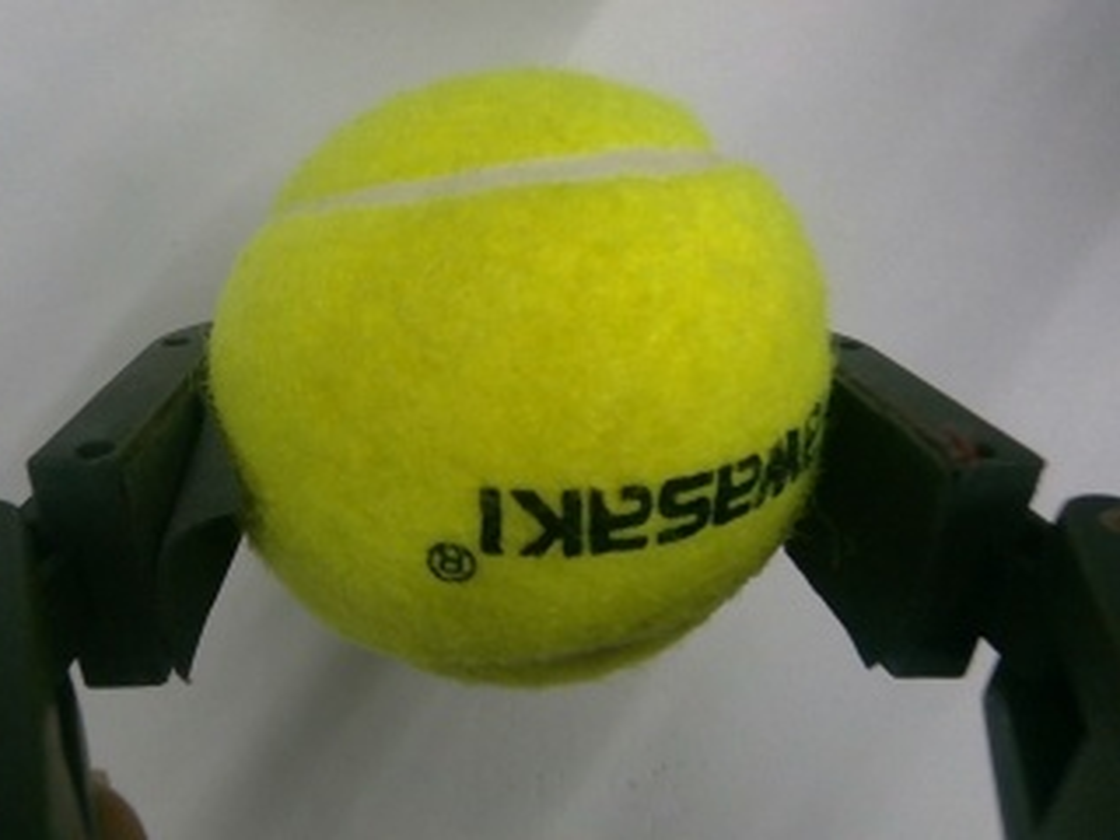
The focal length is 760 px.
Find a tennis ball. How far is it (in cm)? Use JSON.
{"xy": [519, 372], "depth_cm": 5.4}
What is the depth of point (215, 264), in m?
0.137
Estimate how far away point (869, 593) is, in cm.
8.0
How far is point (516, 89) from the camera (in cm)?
6.4
